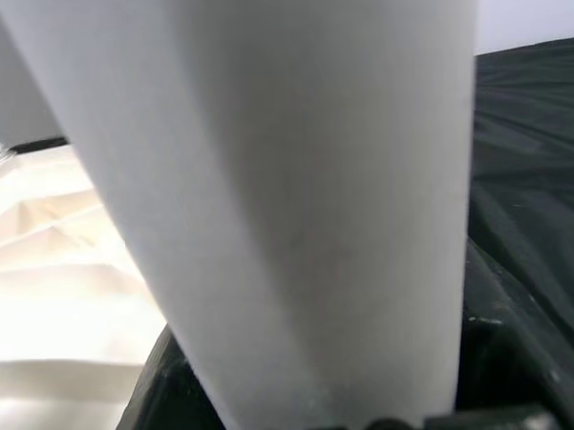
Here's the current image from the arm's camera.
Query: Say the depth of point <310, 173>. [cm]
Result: Looks like 5.0cm.
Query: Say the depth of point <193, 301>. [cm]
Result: Looks like 6.1cm.
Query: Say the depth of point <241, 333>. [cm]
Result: Looks like 6.2cm.
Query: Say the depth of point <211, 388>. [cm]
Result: Looks like 6.5cm.
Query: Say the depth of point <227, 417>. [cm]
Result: Looks like 6.5cm.
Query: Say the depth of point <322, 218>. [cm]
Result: Looks like 5.3cm.
